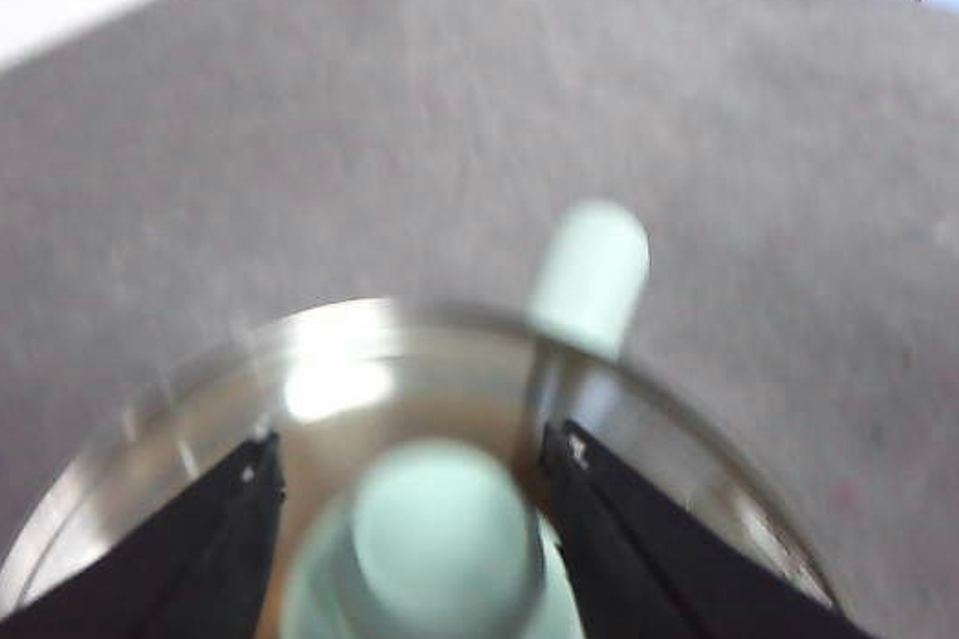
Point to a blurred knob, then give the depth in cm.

(432,563), 11.8 centimetres

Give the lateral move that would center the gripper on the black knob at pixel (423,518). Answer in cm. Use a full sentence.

I don't see any black knob in this image.

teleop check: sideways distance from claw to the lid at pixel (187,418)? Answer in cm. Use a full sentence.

The sideways correction needed to align the end effector with the lid at pixel (187,418) is 5.2 centimetres to the left.

